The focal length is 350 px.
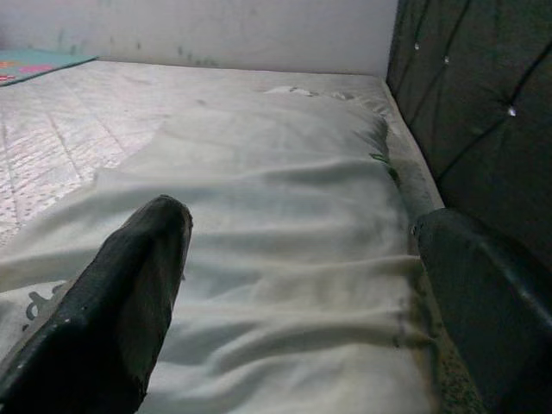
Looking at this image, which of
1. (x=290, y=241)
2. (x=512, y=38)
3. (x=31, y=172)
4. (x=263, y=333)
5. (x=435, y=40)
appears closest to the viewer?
(x=263, y=333)

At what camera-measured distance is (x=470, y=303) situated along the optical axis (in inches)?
3.01

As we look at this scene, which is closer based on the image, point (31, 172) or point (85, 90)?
point (31, 172)

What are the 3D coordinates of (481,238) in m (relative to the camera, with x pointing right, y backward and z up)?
(0.044, -0.075, -0.007)

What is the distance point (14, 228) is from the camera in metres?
0.482

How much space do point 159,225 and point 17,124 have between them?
3.231 feet

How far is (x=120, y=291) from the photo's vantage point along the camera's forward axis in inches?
2.39

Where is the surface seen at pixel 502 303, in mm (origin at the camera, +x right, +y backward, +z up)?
(43, -67, -19)

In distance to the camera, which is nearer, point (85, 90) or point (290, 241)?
point (290, 241)

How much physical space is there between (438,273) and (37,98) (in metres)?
1.266

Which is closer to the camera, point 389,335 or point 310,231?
point 389,335

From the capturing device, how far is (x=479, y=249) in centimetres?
7.4

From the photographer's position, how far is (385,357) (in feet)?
0.560

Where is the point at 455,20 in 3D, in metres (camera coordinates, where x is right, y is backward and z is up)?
(0.306, -0.600, 0.315)

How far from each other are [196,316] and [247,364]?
1.40 inches

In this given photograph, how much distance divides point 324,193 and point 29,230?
20.8 cm

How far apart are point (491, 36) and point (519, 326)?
521 mm

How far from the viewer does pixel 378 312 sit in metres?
0.185

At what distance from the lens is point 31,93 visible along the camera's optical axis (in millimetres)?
1099

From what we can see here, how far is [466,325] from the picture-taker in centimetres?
7.8

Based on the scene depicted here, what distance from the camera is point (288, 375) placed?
16.4 cm

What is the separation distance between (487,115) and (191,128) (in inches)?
14.37

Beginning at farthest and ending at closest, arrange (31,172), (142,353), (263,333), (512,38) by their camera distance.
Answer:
(31,172) > (512,38) > (263,333) > (142,353)
